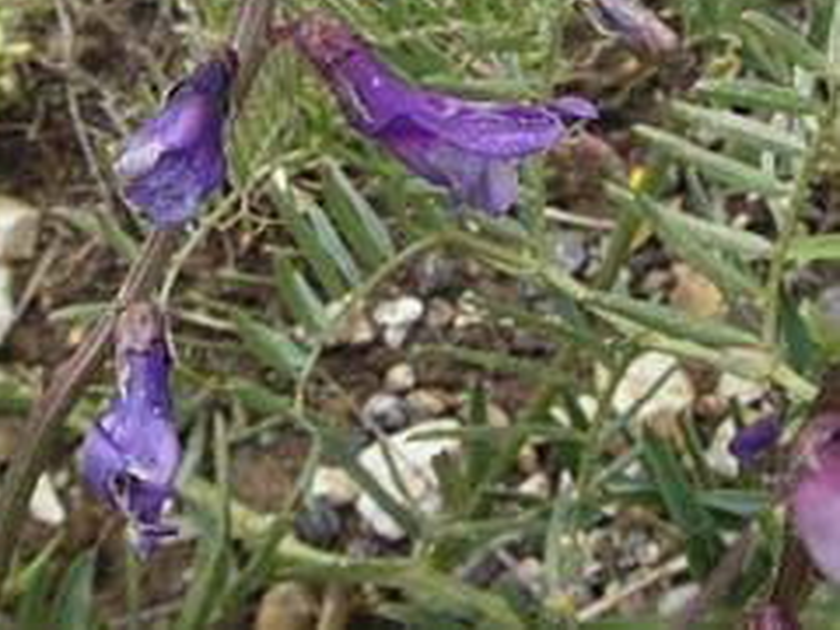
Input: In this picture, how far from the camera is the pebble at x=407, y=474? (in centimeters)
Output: 38.9
